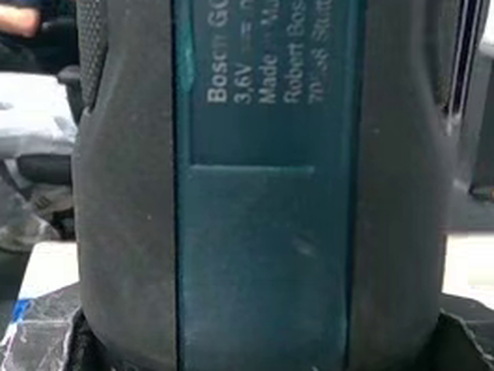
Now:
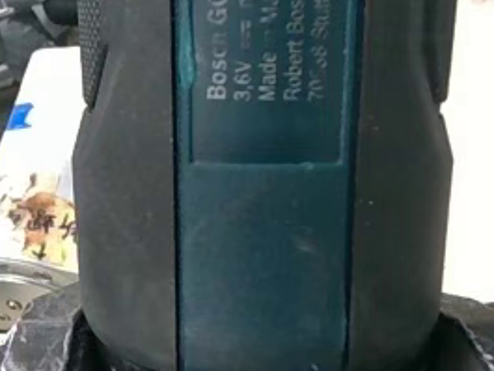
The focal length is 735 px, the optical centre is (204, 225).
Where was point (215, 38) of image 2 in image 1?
moved
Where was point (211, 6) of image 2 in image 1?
moved
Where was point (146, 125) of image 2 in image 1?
moved
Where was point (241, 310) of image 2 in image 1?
moved
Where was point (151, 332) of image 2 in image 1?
on the gripper
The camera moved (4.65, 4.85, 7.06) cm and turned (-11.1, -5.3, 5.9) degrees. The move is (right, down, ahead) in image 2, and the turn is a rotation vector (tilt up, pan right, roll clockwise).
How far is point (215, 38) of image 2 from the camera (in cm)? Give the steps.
Match in image 1: it moved, so can't triangulate
Depth by eye ~ 6.2 cm
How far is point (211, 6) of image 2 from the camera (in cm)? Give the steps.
Match in image 1: it moved, so can't triangulate
Depth by eye ~ 6.1 cm
